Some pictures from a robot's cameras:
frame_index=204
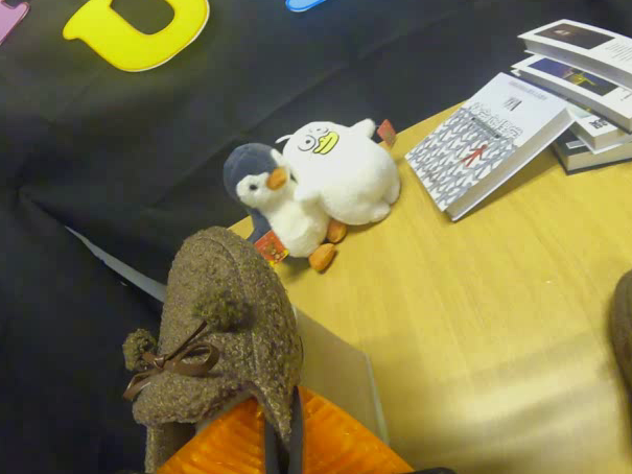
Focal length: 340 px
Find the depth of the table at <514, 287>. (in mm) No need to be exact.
339 mm
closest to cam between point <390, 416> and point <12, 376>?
Point <390, 416>
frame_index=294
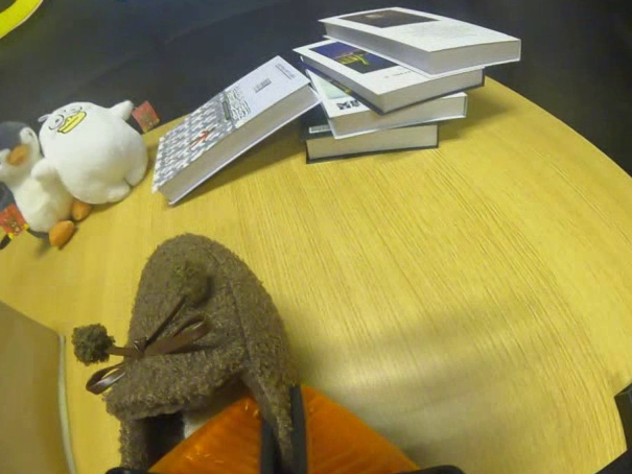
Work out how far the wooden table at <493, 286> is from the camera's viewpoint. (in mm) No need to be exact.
259 mm
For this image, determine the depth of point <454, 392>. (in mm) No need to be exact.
211 mm
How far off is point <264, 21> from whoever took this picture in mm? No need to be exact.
592 mm
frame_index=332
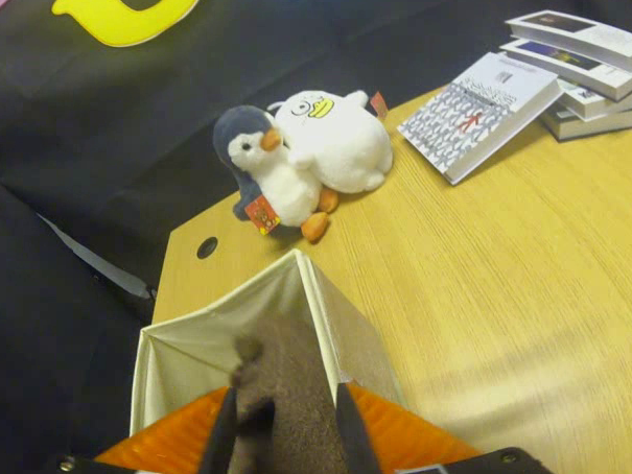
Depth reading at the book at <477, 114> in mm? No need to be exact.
415 mm
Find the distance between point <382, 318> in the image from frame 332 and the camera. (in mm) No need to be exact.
363 mm
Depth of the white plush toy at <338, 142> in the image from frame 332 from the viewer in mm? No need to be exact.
448 mm
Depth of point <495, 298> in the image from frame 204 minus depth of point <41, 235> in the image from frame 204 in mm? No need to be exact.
-333 mm
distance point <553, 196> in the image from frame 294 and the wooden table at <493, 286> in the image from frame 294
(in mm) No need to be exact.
152 mm
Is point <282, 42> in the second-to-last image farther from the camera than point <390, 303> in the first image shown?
Yes
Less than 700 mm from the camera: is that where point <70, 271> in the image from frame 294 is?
Yes
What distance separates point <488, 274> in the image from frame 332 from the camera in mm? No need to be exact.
336 mm
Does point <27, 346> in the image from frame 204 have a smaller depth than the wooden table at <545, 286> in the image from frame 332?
No
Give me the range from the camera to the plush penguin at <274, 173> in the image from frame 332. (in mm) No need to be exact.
453 mm
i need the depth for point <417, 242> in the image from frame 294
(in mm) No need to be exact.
307 mm
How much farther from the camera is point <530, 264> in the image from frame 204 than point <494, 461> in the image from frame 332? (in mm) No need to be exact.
277 mm
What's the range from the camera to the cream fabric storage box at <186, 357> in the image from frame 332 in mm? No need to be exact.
288 mm
